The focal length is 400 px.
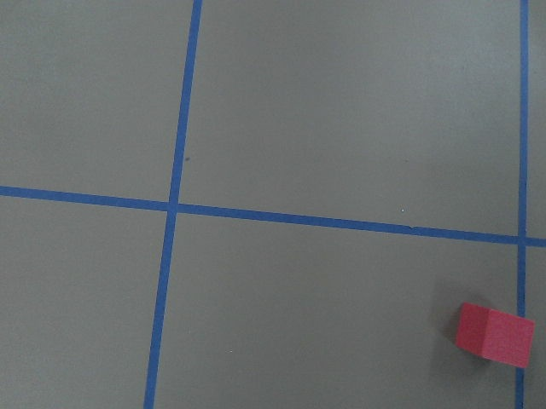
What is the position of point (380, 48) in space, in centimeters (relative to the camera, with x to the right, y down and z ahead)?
(12.7, -18.8, 47.1)

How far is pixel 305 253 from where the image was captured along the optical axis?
1.437 ft

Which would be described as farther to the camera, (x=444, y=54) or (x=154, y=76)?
(x=444, y=54)

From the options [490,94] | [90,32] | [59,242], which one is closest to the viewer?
[59,242]

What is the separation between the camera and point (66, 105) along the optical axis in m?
0.43

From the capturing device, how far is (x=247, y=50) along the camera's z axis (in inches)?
17.99

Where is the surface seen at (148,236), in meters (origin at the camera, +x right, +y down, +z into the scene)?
(-0.134, 0.033, 0.426)

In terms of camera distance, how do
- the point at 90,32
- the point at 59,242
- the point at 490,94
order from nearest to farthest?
the point at 59,242 < the point at 90,32 < the point at 490,94

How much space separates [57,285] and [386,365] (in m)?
0.36

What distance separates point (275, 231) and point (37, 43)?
33.8cm

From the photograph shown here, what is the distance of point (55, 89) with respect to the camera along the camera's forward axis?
43.4 cm

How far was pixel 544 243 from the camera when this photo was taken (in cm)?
46.2

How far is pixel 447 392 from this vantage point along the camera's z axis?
17.10 inches

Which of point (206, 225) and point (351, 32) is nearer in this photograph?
point (206, 225)

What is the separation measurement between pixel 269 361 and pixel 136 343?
0.14 meters

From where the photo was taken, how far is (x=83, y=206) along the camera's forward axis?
423mm

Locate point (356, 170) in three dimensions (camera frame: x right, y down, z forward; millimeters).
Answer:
(95, -40, 453)

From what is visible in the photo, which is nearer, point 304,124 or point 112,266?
point 112,266

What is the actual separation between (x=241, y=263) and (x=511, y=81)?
39.2 centimetres

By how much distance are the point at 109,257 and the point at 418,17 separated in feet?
1.49

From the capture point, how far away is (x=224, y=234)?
0.43 meters

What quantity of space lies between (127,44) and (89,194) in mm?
175

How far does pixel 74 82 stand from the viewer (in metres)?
0.44
